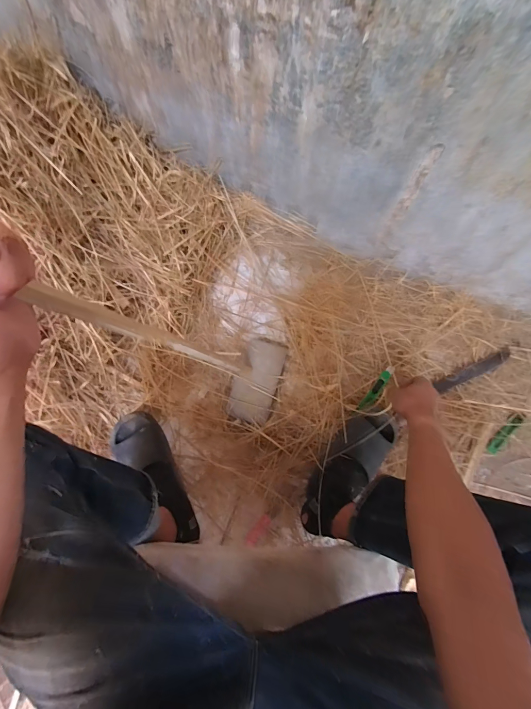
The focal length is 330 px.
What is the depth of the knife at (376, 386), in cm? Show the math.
Opposite edges: (391, 366), (360, 411)
True size parallel to the image plane ≈ 13.7 cm
Size in the image = √((391 - 360)² + (411 - 366)²) = 55 px
Depth = focal length × true size / size in the image = 330 × 13.7 / 55 = 82.2 cm
